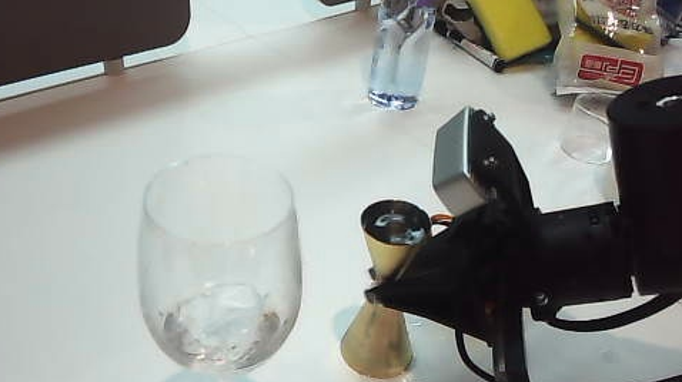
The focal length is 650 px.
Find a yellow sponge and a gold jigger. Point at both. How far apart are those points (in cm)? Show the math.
Yellow sponge: pixel (507, 13), depth ≈ 84.5 cm
Gold jigger: pixel (377, 351), depth ≈ 44.9 cm
Offset in the image plane ≈ 42.0 cm
Depth offset = 84.5 - 44.9 = 39.6 cm
Distance = sqrt(offset in the image plane^2 + depth offset^2) = sqrt(42.0^2 + 39.6^2) = 57.7 cm
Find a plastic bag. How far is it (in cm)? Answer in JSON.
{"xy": [608, 52], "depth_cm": 75.2}
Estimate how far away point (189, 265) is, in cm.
26.3
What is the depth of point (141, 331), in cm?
47.6
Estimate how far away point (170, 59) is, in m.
0.815
